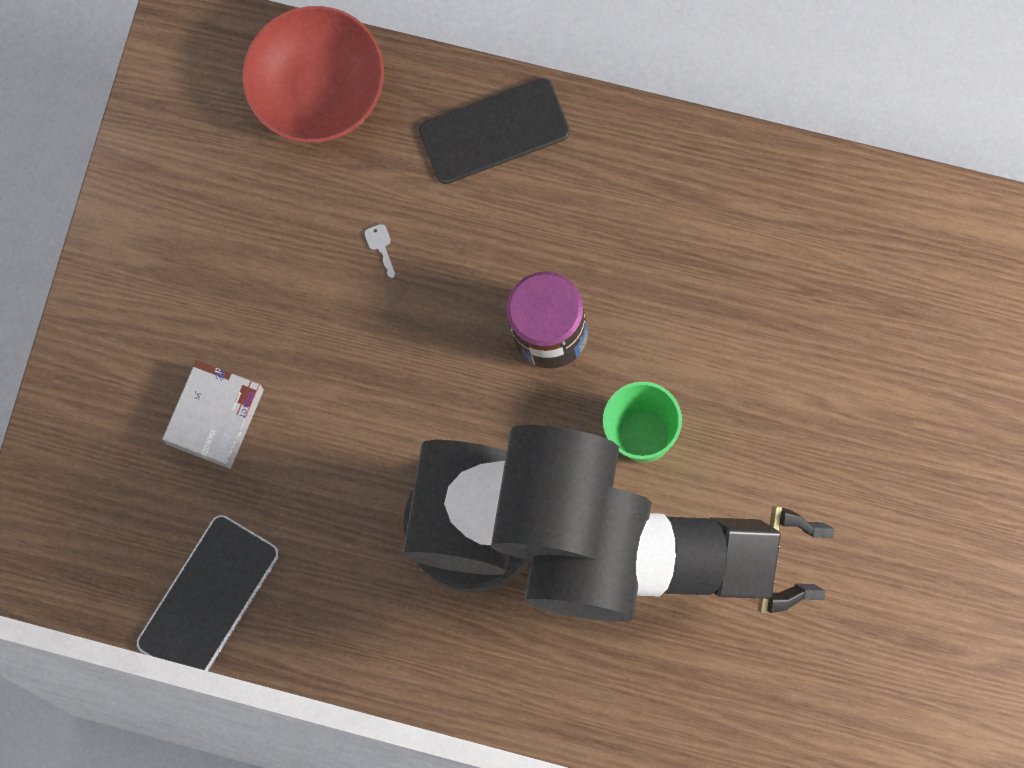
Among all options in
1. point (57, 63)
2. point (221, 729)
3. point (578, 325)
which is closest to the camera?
point (578, 325)

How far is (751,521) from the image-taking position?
3.033 metres

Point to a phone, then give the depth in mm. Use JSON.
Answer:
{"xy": [209, 595], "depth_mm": 3204}

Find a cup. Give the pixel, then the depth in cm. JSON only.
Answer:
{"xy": [642, 421], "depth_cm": 321.5}

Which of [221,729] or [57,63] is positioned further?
[57,63]

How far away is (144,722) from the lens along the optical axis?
364.6cm

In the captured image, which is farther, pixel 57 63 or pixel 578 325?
pixel 57 63

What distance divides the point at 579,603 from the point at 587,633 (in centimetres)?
27.0

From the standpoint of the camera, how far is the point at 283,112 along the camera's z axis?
10.836 ft

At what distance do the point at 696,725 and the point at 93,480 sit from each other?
0.648m

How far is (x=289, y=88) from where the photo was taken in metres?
3.313

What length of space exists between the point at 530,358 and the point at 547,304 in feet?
0.299

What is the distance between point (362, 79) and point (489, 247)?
0.219 meters

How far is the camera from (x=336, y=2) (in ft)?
13.384

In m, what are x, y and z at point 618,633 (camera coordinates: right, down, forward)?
(0.104, 0.244, 3.176)

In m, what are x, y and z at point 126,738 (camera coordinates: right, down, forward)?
(-0.463, 0.426, 3.902)

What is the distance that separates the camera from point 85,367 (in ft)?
10.730

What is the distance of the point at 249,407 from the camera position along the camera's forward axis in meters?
3.222

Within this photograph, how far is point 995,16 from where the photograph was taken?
4.016m
